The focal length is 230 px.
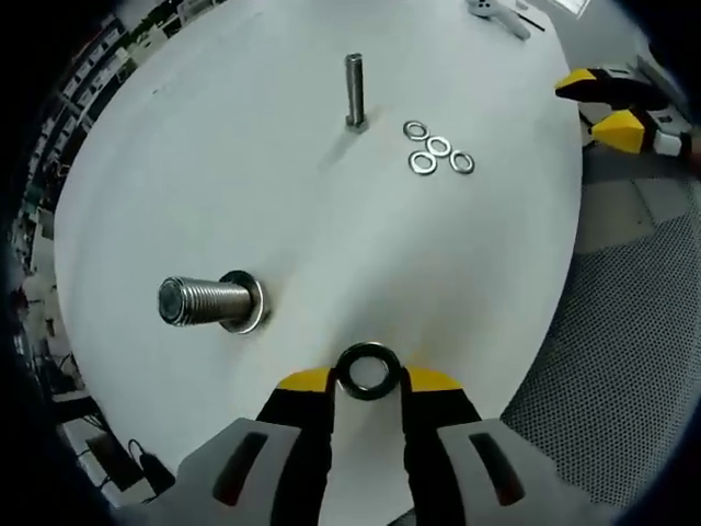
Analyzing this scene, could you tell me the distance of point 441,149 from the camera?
0.14m

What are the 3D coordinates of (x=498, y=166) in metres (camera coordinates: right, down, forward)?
(0.101, -0.075, 0.140)

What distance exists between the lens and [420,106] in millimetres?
147

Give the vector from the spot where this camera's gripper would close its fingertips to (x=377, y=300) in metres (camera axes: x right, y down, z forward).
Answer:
(0.010, -0.031, 0.005)

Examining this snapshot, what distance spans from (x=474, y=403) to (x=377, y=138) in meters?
0.19

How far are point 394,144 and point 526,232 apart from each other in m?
0.11

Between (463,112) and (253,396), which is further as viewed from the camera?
(463,112)

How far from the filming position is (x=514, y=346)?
124 millimetres

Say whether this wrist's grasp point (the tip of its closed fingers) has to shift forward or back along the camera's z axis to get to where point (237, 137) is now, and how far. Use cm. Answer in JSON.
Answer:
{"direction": "forward", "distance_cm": 2.2}

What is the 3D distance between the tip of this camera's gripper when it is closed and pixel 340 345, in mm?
12

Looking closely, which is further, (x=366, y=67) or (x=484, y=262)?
(x=366, y=67)

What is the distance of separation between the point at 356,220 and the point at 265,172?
0.07m

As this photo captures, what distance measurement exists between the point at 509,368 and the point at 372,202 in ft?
0.47

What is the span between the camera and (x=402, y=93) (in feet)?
0.49

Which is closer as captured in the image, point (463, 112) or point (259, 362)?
point (259, 362)

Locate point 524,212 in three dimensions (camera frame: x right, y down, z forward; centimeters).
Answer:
(11.6, -3.9, 13.5)

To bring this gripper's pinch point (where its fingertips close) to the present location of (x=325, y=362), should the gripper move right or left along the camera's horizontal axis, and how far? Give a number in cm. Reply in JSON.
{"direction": "left", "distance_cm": 2.0}

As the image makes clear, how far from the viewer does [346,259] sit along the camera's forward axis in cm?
13.2

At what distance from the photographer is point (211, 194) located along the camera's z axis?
5.50 inches

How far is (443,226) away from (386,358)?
0.278 feet

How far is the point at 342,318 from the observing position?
0.13 metres

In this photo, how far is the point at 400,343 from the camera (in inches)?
4.96

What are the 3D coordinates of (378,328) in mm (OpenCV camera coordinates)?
(8, 35, 127)

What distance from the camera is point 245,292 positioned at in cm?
11.4

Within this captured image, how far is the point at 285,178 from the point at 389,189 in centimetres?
6.9
